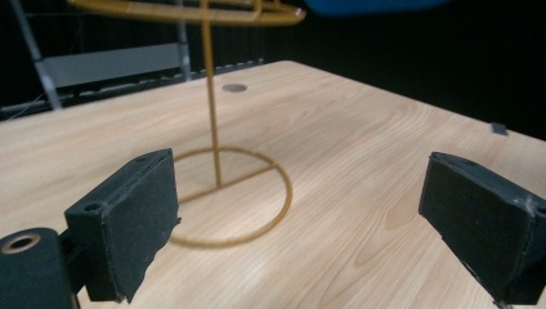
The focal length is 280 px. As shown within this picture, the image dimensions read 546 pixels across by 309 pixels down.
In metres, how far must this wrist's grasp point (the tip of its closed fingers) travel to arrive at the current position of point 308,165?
0.24

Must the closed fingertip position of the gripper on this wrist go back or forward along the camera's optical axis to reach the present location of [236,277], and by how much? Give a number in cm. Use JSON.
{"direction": "forward", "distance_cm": 10.4}

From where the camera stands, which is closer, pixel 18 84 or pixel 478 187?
pixel 478 187

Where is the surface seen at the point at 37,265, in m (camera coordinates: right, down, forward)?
(-0.041, 0.020, 0.049)

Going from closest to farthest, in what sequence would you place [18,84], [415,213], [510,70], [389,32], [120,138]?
[415,213] → [120,138] → [510,70] → [389,32] → [18,84]

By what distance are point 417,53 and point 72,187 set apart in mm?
1306

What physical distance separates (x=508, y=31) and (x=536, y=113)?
0.29m

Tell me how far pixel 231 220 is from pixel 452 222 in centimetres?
21.0

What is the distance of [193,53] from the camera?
2.27 m

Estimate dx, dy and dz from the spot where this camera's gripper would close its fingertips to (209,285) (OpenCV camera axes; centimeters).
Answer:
(-5.8, 9.2, 9.7)

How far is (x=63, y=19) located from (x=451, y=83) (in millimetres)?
1907

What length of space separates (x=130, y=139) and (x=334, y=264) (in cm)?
30.6

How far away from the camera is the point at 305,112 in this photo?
1.588 feet

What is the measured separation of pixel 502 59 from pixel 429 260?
104.8 cm

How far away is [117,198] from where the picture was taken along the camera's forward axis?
0.06 metres

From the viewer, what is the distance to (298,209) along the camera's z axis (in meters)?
0.28

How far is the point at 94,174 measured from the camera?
312mm

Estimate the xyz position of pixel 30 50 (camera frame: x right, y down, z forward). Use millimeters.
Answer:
(-1115, -478, 1278)

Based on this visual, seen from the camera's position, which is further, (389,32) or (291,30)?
(291,30)

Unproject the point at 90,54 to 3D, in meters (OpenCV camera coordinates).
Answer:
(-0.961, -0.529, 1.468)

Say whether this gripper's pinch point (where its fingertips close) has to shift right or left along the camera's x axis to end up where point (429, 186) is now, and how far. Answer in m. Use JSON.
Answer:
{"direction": "right", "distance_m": 0.041}

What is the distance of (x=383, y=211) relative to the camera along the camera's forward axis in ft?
0.94

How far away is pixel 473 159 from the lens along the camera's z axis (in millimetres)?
385

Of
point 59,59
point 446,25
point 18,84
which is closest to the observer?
point 446,25

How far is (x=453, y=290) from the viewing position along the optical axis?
0.22 m

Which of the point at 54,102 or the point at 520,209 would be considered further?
the point at 54,102

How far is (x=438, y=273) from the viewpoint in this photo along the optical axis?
0.23 m
